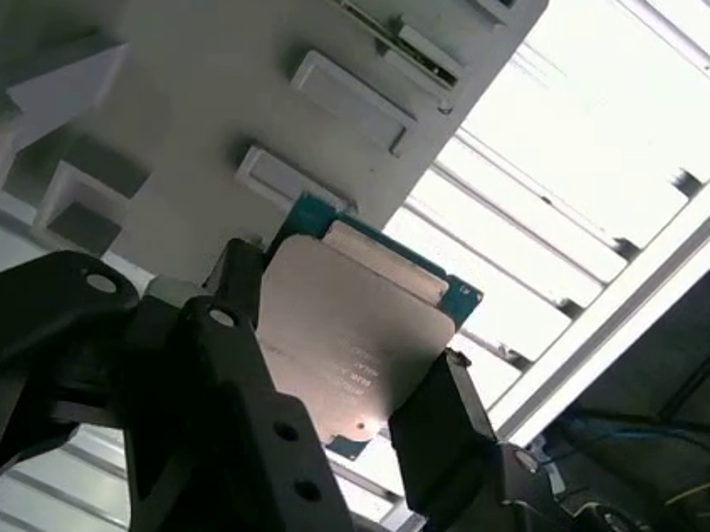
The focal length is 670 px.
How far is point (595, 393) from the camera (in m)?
1.294
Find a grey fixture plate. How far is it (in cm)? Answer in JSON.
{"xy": [200, 57], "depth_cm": 28.7}
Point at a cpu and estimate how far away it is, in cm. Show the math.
Location: (351, 318)
Edges: (265, 264), (419, 381)
Size in pixels = sqrt((419 - 265)^2 + (381 - 264)^2) = 193 px
True size ≈ 4.3 cm
Distance from the camera = focal length * true size / size in pixels = 670 * 4.3 / 193 = 14.9 cm
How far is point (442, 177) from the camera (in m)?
0.316
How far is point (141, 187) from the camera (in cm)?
31.6
